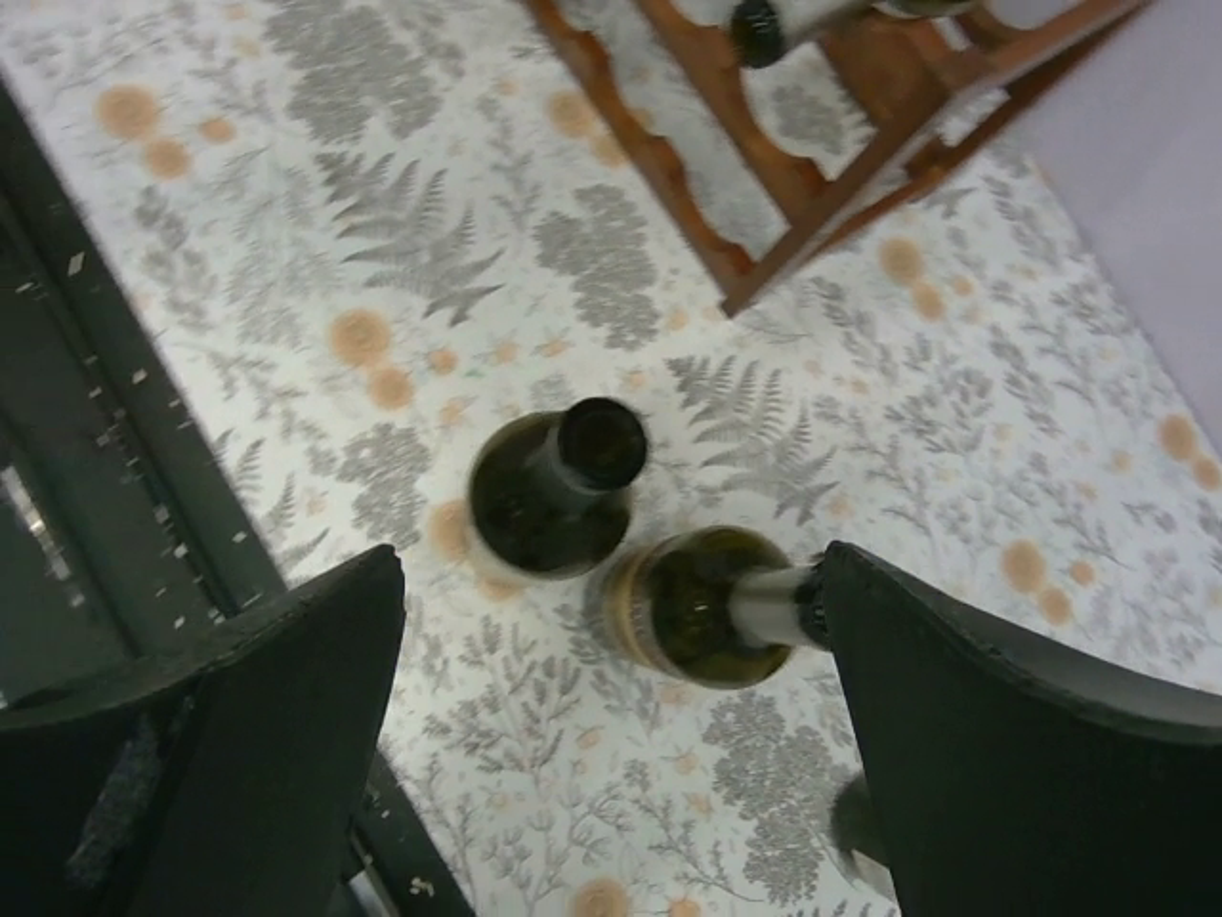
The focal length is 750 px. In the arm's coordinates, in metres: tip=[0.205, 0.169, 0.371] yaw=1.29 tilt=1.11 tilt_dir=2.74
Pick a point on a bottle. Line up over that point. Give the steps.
Bottle: at (711, 606)
Spot straight below the gripper: (497, 617)
Offset right in the picture ≈ 0.077 m
Offset up in the picture ≈ -0.002 m
Picture right, in the arm's axes = (cos(yaw), sin(yaw)) = (cos(1.29), sin(1.29)) = (0.277, 0.961)
Picture up, in the arm's axes = (-sin(yaw), cos(yaw)) = (-0.961, 0.277)
Move = offset right × picture right + offset up × picture up = 0.077 × (0.277, 0.961) + (-0.002) × (-0.961, 0.277) = (0.023, 0.073) m
Goal = tip + move = (0.205, 0.169) + (0.023, 0.073) = (0.228, 0.242) m
Length of the move = √(0.023² + 0.073²) = 0.077 m
Lined up before the move (within 0.02 m)? 0.077 ≥ 0.02, so no
